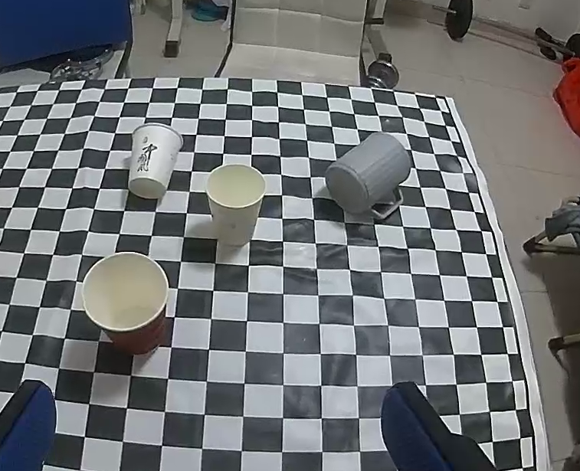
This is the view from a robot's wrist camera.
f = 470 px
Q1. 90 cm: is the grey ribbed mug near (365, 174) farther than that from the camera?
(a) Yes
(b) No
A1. b

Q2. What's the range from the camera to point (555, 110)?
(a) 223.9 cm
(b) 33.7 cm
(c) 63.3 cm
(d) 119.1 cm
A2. a

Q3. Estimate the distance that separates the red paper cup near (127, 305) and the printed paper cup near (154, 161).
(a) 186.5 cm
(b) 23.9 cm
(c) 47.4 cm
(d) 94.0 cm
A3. b

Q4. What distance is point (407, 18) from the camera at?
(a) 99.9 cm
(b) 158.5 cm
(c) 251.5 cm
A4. c

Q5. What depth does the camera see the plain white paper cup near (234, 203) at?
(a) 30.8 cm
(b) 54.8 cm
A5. b

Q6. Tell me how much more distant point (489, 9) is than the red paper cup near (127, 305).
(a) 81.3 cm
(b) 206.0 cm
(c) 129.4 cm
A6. b

